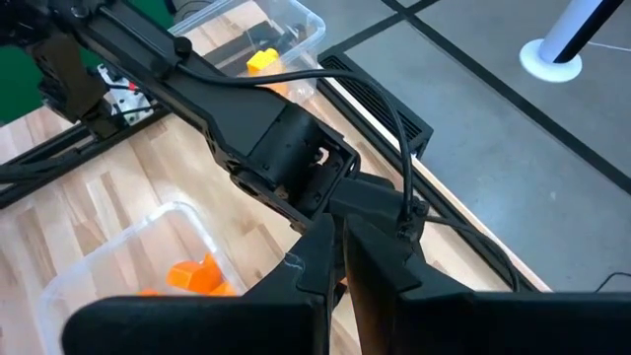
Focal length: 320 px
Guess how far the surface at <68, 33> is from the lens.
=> 0.24 metres
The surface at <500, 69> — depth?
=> 1.69 metres
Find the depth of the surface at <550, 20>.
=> 1.82 metres
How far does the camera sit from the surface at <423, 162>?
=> 1.47 metres
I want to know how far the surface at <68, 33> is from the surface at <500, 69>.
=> 1.92 metres
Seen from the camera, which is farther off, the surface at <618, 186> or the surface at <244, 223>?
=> the surface at <618, 186>
